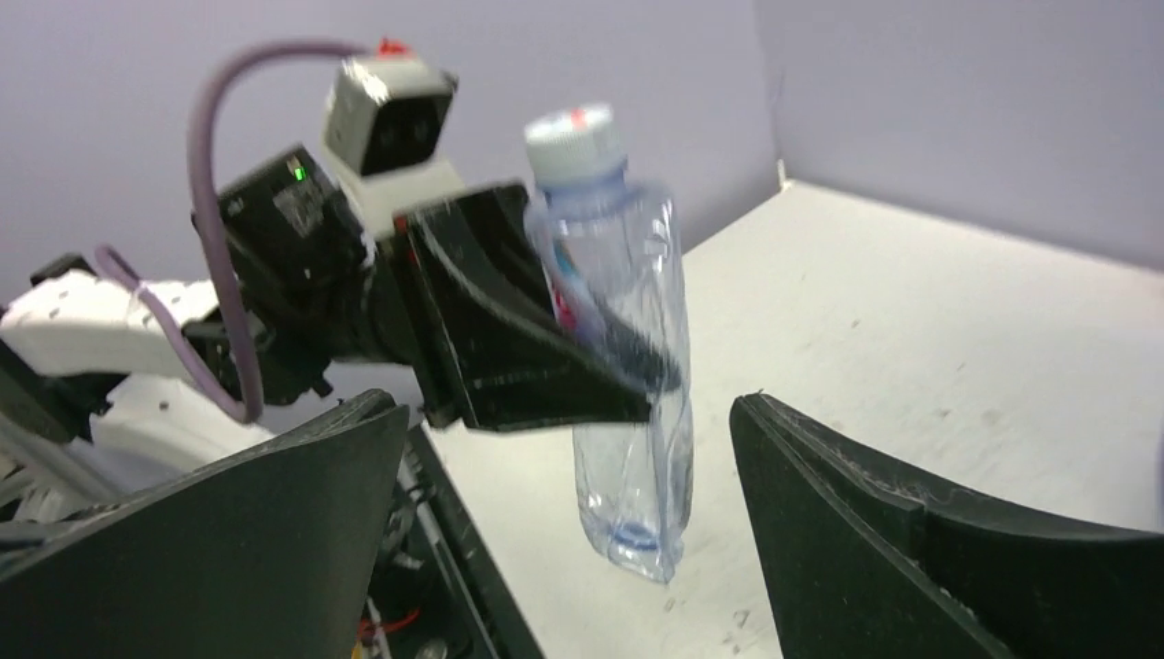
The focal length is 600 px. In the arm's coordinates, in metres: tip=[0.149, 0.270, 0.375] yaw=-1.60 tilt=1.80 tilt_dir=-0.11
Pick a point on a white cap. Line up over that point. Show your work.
White cap: pixel (575, 151)
Where the gripper would land: below the image
Error right in the image ≈ 0.015 m
Error up in the image ≈ 0.071 m
Image right, in the arm's axes = (cos(yaw), sin(yaw)) = (cos(-1.60), sin(-1.60)) = (-0.029, -1.000)
Image up, in the arm's axes = (-sin(yaw), cos(yaw)) = (1.000, -0.029)
Move = error right · image right + error up · image up = 0.015 · (-0.029, -1.000) + 0.071 · (1.000, -0.029) = (0.071, -0.017) m
Goal = tip + move = (0.149, 0.270) + (0.071, -0.017) = (0.220, 0.253) m
Distance to move = √(0.071² + (-0.017)²) = 0.073 m
Lined up before moving (within 0.02 m)? 0.073 ≥ 0.02, so no
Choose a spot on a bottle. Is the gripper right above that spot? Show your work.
Bottle: pixel (600, 220)
Where the gripper would land: below the image
Error right in the image ≈ 0.016 m
Error up in the image ≈ 0.064 m
Image right, in the arm's axes = (cos(yaw), sin(yaw)) = (cos(-1.60), sin(-1.60)) = (-0.029, -1.000)
Image up, in the arm's axes = (-sin(yaw), cos(yaw)) = (1.000, -0.029)
Move = error right · image right + error up · image up = 0.016 · (-0.029, -1.000) + 0.064 · (1.000, -0.029) = (0.064, -0.018) m
Goal = tip + move = (0.149, 0.270) + (0.064, -0.018) = (0.213, 0.252) m
Distance to move = √(0.064² + (-0.018)²) = 0.066 m
Lined up (within 0.02 m)? 0.066 ≥ 0.02, so no
